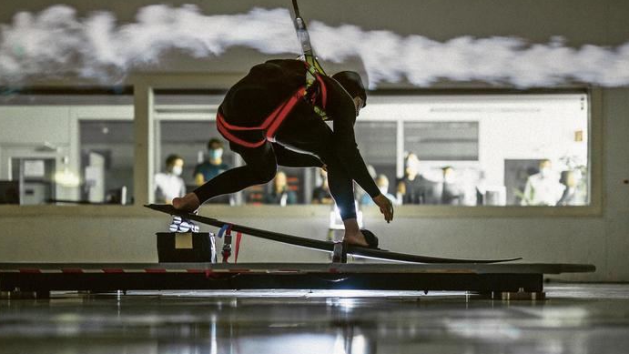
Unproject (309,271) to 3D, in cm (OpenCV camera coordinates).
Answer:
(-2, 47, 790)

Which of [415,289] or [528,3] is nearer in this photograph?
[415,289]

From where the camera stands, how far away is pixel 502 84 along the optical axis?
1540 centimetres

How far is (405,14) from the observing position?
50.7 feet

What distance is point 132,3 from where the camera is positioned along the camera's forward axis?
15586 millimetres

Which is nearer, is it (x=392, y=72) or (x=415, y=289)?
(x=415, y=289)

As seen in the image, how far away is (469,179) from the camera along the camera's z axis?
16365 mm

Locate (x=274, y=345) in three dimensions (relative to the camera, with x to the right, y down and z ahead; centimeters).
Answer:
(-11, 45, 426)

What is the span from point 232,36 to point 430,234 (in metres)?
2.72

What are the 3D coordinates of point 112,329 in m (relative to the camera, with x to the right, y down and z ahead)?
(-0.64, 0.49, 5.04)

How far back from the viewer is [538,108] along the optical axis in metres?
15.7

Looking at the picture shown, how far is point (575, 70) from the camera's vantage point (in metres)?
15.3

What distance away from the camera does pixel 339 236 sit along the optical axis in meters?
14.9

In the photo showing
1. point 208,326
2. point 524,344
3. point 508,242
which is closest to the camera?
point 524,344

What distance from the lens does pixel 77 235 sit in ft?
51.1

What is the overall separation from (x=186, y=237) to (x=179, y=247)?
0.07 meters

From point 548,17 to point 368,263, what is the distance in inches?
316

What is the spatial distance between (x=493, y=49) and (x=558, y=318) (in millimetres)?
9667

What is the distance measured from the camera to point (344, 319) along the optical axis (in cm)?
572

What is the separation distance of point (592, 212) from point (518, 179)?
40.0 inches

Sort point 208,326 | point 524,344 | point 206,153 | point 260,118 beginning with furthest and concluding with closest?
point 206,153
point 260,118
point 208,326
point 524,344

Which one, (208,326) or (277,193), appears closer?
(208,326)

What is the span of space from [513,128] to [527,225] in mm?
1429
